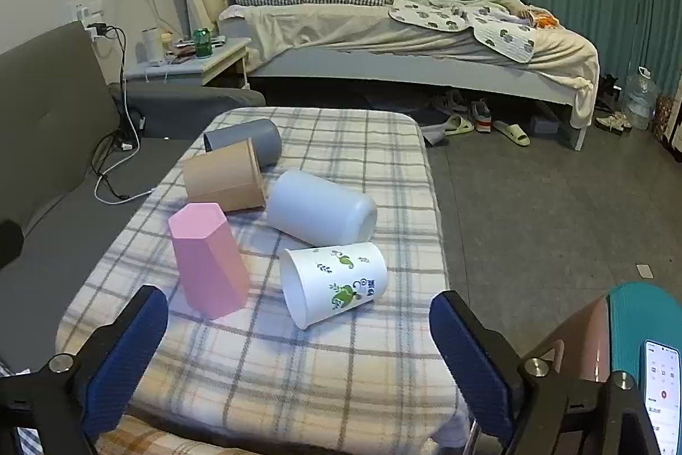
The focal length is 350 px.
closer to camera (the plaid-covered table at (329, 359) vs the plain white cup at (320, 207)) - the plaid-covered table
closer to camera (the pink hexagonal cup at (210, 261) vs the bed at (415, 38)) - the pink hexagonal cup
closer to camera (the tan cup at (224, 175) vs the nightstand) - the tan cup
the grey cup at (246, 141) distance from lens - 42.5 cm
